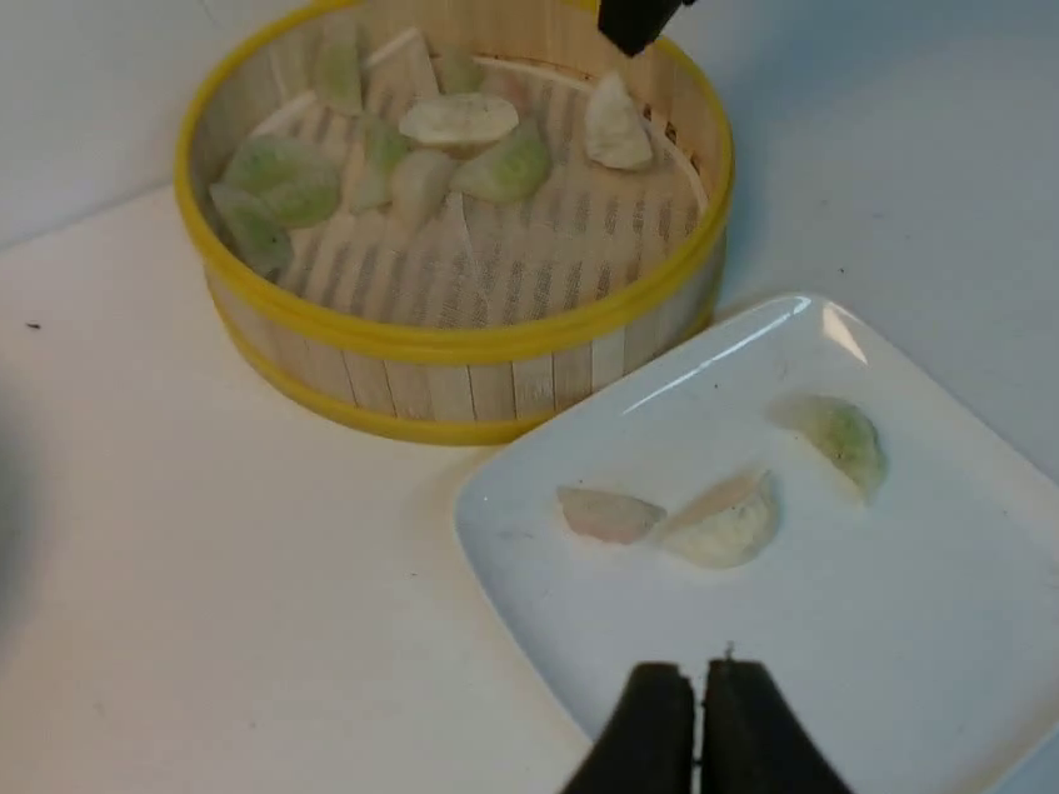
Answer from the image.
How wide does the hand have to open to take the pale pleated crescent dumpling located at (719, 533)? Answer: Around 5.2 centimetres.
